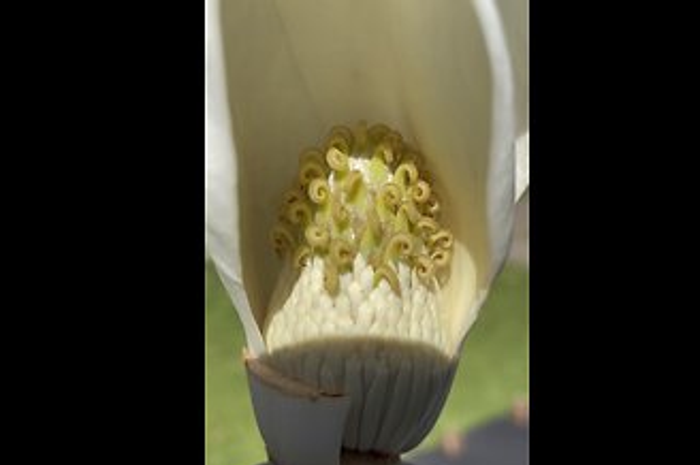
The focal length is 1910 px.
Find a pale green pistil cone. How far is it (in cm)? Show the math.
Pixel: (359, 244)
Opposite edges: (348, 335), (376, 124)
Size in pixels = sqrt((376 - 348)^2 + (335 - 124)^2) = 213 px
Actual size ≈ 3.4 cm
Distance from the camera = focal length * actual size / size in pixels = 1910 * 3.4 / 213 = 30.5 cm
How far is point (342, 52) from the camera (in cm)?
31.1
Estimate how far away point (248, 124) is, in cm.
30.7
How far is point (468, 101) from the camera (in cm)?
30.1
